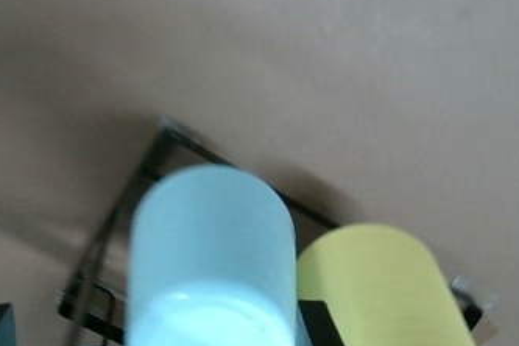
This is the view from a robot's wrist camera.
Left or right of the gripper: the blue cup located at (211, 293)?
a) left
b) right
b) right
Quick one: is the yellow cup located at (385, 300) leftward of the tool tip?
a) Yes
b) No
b) No
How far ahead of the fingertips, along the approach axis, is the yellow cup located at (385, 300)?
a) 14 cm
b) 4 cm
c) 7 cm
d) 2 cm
c) 7 cm
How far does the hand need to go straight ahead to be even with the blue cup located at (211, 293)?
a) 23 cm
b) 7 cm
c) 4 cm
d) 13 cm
c) 4 cm
